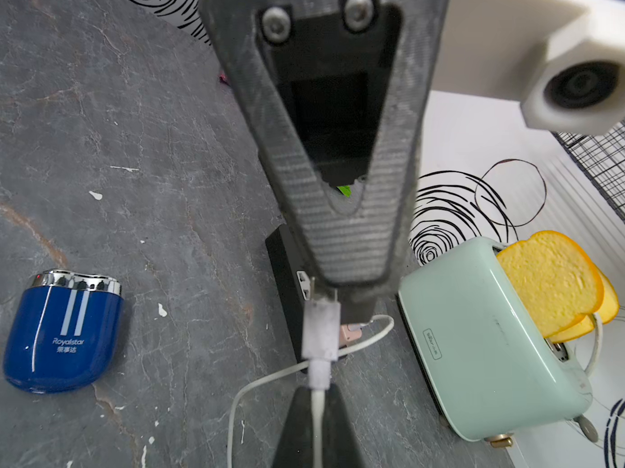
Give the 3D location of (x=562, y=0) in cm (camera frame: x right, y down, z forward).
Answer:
(7.7, -6.7, 9.0)

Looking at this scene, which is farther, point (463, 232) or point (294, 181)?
point (463, 232)

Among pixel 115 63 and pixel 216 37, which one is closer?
pixel 216 37

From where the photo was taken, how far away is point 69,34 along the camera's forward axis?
13.85 inches

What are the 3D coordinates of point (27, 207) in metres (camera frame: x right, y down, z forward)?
(-0.223, -0.020, 0.238)

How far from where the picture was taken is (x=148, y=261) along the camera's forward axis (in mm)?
277

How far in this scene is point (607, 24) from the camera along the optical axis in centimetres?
8.7

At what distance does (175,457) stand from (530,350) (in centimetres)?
37.2

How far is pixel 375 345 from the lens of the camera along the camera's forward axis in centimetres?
41.6

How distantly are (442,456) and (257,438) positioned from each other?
10.61 inches

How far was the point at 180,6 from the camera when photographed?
54.8cm

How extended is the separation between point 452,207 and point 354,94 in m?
0.608

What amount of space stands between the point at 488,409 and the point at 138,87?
575 mm

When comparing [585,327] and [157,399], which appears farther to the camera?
[585,327]

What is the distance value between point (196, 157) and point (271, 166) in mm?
344

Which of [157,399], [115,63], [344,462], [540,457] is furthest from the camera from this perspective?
[540,457]

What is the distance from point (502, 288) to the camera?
0.379 metres

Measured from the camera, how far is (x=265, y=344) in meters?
0.309

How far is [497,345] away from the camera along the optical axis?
0.370 metres

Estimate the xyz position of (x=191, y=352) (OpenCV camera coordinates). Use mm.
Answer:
(-103, 94, 261)

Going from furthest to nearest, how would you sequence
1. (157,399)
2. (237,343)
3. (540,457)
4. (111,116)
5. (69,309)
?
1. (540,457)
2. (111,116)
3. (237,343)
4. (157,399)
5. (69,309)

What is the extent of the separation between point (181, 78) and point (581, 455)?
80.0 cm

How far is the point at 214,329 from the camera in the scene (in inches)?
11.16
